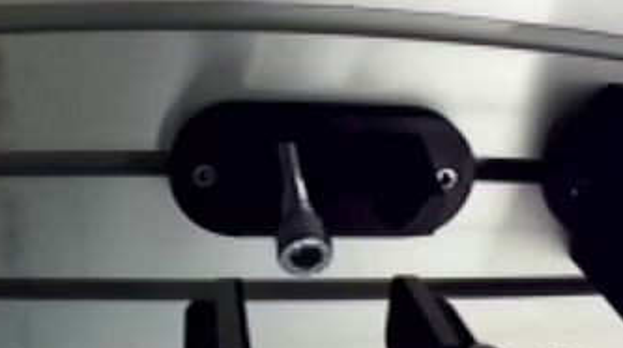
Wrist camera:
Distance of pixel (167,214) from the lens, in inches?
9.6 inches.

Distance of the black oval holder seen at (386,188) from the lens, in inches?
9.3 inches.

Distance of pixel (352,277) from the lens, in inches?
10.5 inches.

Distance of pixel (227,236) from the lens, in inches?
9.4 inches.

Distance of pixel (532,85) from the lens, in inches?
9.8 inches.

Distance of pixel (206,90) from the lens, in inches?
9.1 inches.

